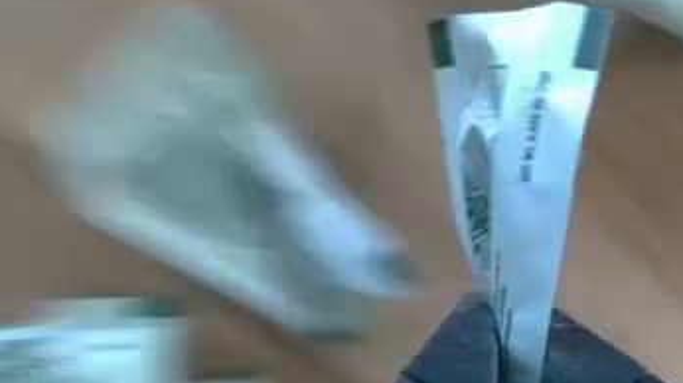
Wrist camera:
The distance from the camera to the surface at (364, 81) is 0.112m.
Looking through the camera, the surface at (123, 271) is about 0.134m away.
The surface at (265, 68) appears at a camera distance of 0.115m.
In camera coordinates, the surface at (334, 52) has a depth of 0.111m.
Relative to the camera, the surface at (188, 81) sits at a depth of 0.113m.
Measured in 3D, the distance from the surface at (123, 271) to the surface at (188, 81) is 0.043m.
